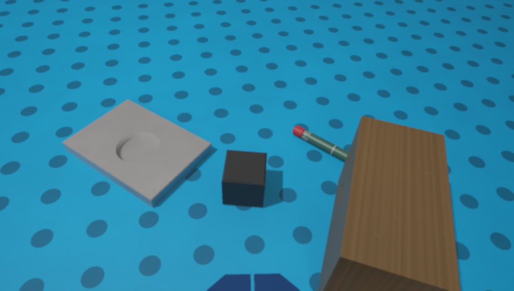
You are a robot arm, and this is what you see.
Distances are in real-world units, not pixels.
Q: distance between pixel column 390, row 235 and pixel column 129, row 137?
18.6 cm
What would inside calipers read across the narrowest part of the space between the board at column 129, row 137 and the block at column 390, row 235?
9.2 cm
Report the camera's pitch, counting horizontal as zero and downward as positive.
46 degrees
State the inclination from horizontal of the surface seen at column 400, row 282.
90 degrees
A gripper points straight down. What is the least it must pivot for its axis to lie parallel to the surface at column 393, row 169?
90 degrees
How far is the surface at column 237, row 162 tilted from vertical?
90 degrees
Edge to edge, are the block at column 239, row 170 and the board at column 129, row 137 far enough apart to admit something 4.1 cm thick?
no
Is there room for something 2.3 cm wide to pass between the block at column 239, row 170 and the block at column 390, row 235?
yes
